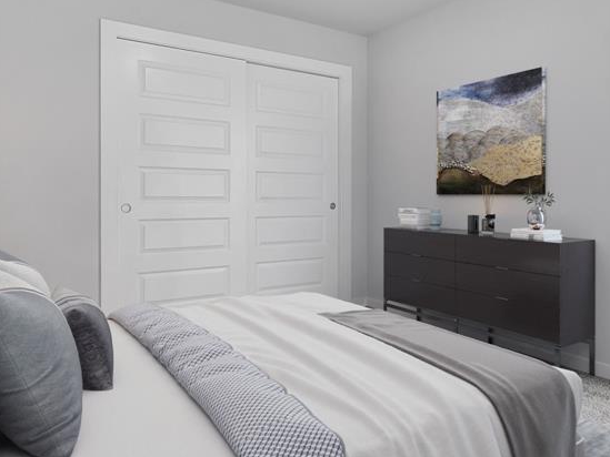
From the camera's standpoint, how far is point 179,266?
13.4 feet

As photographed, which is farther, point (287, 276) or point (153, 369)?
point (287, 276)

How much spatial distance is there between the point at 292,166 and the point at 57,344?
3482 millimetres

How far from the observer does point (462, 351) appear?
169 cm

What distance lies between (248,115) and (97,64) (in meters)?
1.18

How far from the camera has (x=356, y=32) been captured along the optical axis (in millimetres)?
4808

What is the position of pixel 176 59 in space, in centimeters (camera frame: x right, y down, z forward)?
(-97, -130, 400)

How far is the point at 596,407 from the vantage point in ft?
8.40

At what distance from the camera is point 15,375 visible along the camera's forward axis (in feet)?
3.59

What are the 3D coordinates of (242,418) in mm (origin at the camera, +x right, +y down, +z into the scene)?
(-135, 426, 1180)

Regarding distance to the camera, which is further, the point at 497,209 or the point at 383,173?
the point at 383,173

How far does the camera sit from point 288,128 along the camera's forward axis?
453 centimetres

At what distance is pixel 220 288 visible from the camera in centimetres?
429

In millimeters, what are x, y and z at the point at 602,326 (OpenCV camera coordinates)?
(1818, 598, 3000)

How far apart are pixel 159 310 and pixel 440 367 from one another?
3.91 feet

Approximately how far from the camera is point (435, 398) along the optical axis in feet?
4.32

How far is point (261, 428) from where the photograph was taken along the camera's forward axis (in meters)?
1.13

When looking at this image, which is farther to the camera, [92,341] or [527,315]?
[527,315]

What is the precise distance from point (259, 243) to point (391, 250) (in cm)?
114

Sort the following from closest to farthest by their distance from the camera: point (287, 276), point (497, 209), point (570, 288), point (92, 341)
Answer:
point (92, 341) → point (570, 288) → point (497, 209) → point (287, 276)

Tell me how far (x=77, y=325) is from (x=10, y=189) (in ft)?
7.96

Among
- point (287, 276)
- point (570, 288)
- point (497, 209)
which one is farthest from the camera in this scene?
point (287, 276)

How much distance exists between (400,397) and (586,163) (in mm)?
2437
